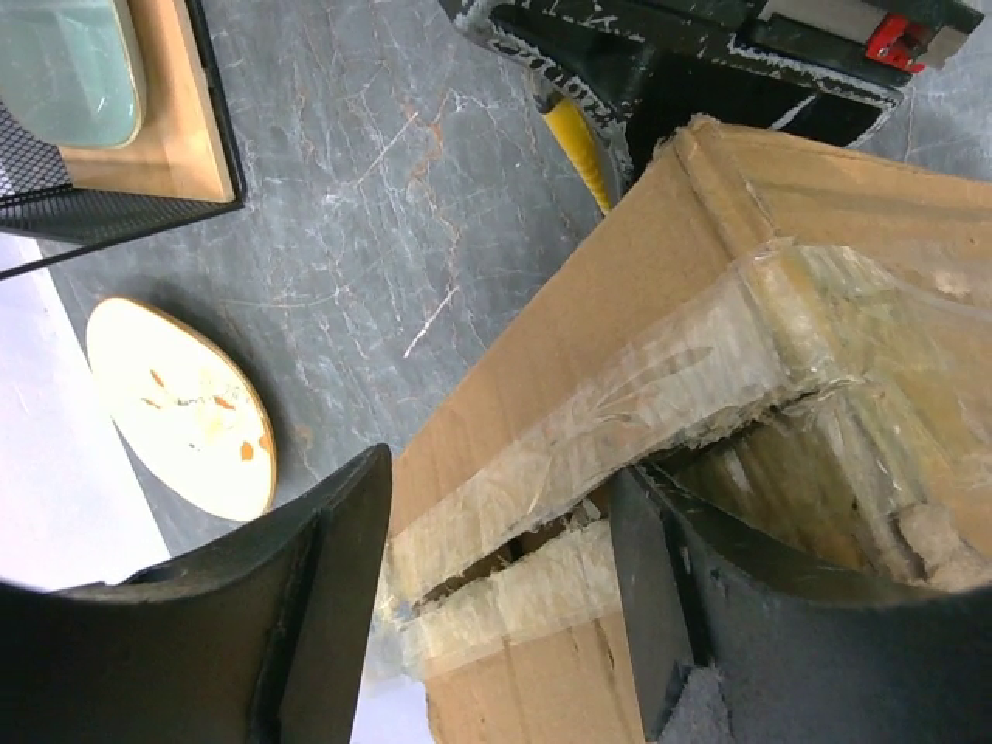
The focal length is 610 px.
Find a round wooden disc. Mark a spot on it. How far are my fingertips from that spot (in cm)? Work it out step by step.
Where the fingertips would meet: pixel (498, 450), depth ≈ 14.9 cm
Round wooden disc: pixel (188, 411), depth ≈ 50.3 cm
Ahead = object depth - fingertip depth = 50.3 - 14.9 = 35.4 cm
Right of the fingertips ≈ -26.2 cm
Down from the fingertips ≈ 1.2 cm
Distance = sqrt(ahead^2 + right^2 + down^2) = sqrt(35.4^2 + (-26.2)^2 + 1.2^2) = 44.1 cm
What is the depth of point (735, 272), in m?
0.103
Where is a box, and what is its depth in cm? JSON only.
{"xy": [777, 278], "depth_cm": 9.8}
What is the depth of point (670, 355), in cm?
11.5
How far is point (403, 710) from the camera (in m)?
0.595
